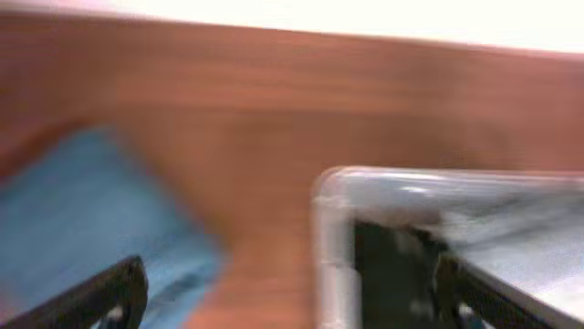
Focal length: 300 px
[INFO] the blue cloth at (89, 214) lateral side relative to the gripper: left
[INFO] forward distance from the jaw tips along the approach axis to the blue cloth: 8 inches
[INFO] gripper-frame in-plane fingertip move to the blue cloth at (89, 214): left 9 inches, then down 5 inches
